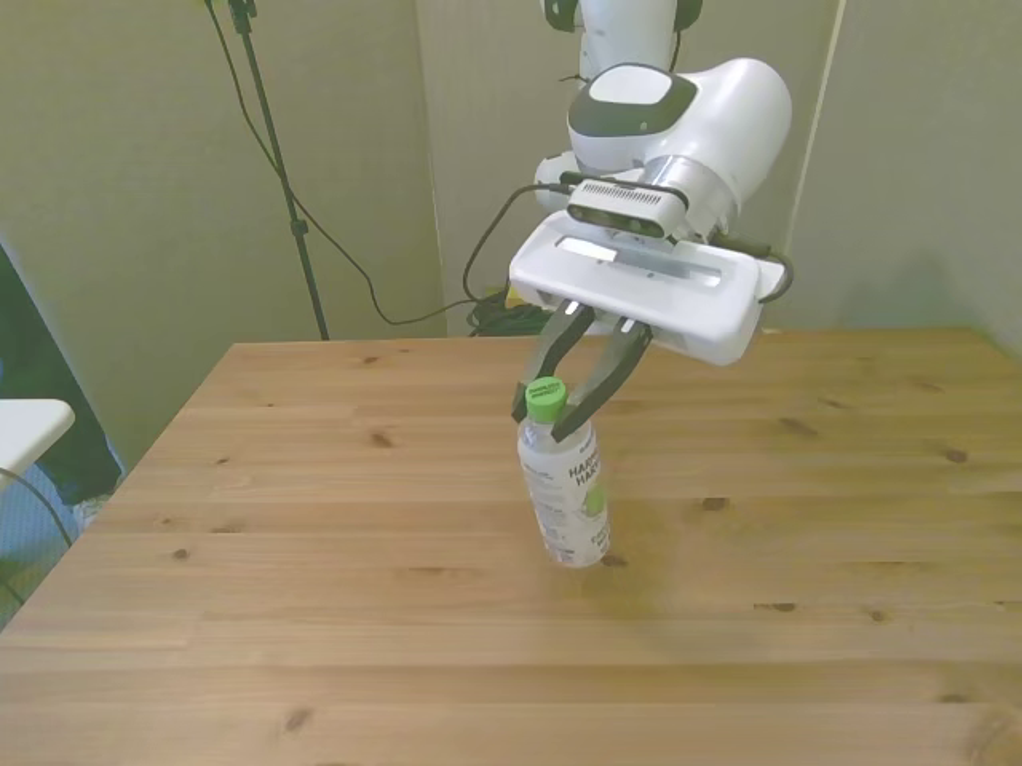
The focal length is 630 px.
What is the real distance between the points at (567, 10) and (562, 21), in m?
0.021
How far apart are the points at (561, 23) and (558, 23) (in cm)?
0.5
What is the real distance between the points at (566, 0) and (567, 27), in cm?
4.8
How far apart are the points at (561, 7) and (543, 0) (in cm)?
2.9
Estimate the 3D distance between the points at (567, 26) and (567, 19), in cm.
1.3
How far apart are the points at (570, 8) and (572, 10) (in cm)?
0.6
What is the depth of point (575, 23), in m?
0.816
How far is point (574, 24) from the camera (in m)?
0.819
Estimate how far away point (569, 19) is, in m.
0.809
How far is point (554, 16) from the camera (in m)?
0.810
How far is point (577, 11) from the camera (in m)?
0.797
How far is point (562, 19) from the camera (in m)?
0.811
